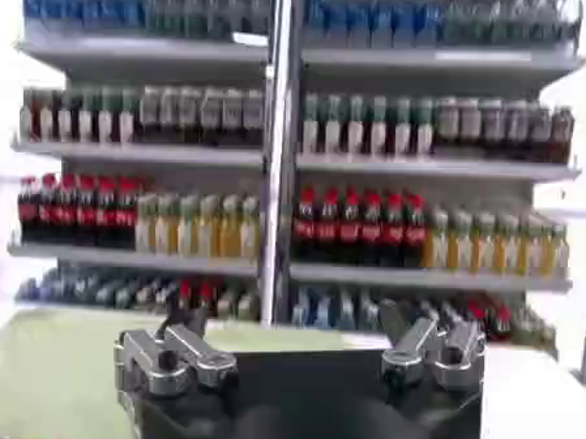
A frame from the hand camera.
Comparing the spot at pixel (x=480, y=224) and the shirt near (x=7, y=387), the smaller distance from the camera belongs to the shirt near (x=7, y=387).
The camera depth at the spot at pixel (x=418, y=24) is 140 cm.
In this image, the depth of the spot at pixel (x=296, y=287) is roughly 162 cm.
Seen from the camera, the spot at pixel (x=346, y=318) lies at a depth of 140 cm.
Looking through the camera, the spot at pixel (x=385, y=124) is about 141 cm away.
The spot at pixel (x=278, y=111) appears at a camera distance of 129 cm.
